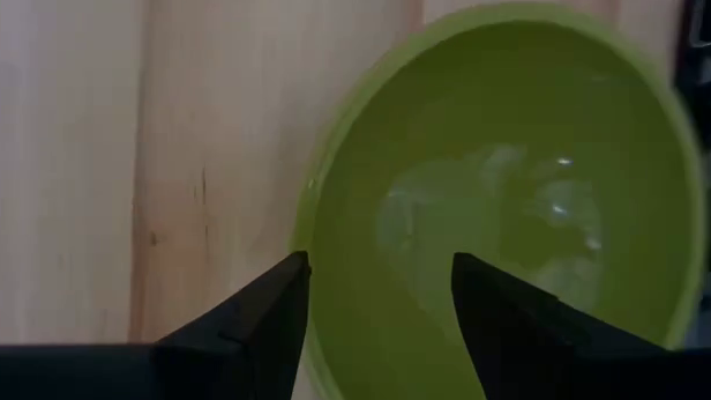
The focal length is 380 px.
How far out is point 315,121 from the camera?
197 millimetres

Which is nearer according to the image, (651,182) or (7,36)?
(7,36)

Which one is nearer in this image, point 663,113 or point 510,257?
point 663,113

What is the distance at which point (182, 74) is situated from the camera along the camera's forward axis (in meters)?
0.178

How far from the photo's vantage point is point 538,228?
209 millimetres

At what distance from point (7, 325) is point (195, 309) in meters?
0.079

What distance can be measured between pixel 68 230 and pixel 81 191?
0.062 ft

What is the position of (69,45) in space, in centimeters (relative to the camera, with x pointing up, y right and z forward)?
(6.8, -12.6, 16.5)

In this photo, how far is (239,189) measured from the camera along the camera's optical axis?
0.621ft

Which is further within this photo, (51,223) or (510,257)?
(510,257)

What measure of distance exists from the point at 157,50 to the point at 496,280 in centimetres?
17.7

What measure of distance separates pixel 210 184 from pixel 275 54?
0.238ft

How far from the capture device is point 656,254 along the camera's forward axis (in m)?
0.190

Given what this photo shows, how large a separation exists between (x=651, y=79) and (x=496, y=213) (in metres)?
0.092

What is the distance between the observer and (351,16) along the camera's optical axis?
198mm

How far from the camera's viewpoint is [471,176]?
20.4cm

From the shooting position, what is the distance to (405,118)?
0.588 ft

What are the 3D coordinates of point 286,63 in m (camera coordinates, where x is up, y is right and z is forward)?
(0.069, -0.035, 0.191)

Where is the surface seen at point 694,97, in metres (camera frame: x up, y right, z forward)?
(0.070, 0.234, 0.257)

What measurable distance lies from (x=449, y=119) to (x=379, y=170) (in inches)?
1.72

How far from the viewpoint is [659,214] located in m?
0.188
